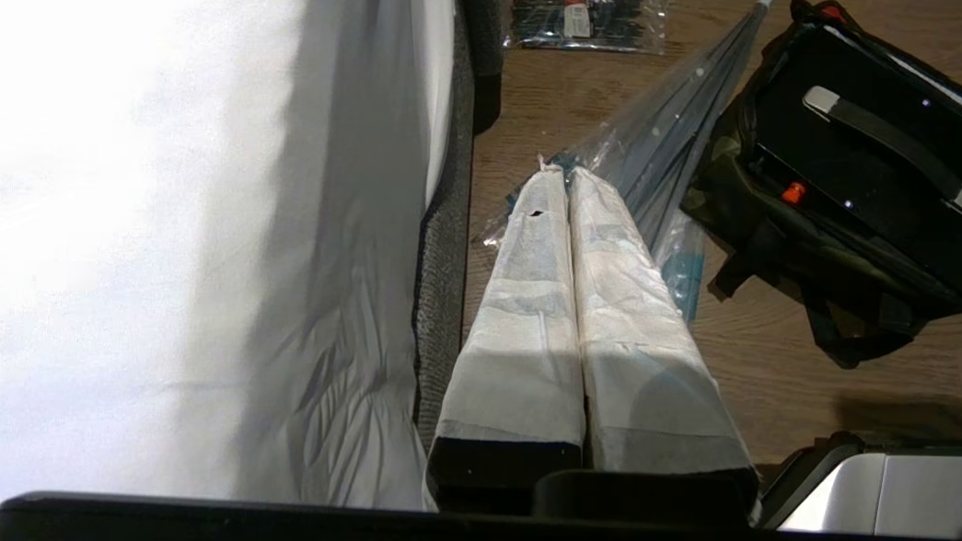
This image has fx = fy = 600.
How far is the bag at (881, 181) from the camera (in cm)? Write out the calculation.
Physical span ≈ 29.2 cm
Edge pixels: (804, 305), (946, 78)
Span in the image = sqrt((946 - 804)^2 + (305 - 78)^2) = 268 px
Depth = focal length * physical span / span in the image = 600 * 29.2 / 268 = 65.4 cm
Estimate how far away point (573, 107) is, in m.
0.817
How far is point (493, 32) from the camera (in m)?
0.616
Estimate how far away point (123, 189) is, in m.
0.160
